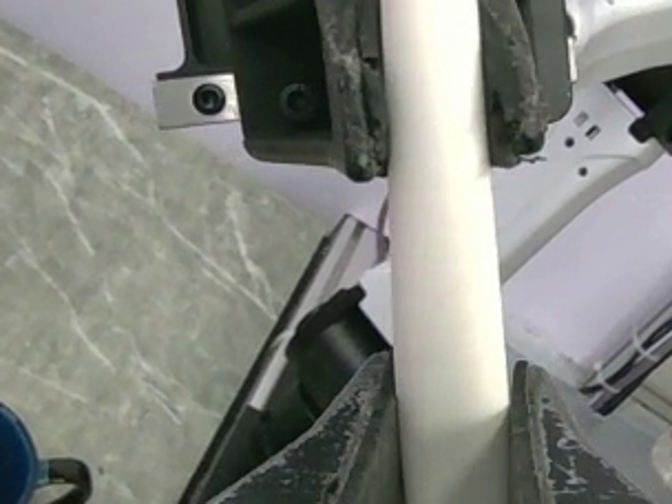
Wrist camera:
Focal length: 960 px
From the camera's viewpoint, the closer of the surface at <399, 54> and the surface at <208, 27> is the surface at <399, 54>.
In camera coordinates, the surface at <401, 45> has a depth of 99 mm.
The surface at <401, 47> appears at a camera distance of 99 mm.
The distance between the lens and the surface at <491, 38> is 99 mm.
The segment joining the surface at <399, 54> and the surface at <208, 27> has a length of 95 mm.
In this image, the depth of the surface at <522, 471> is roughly 97 mm.
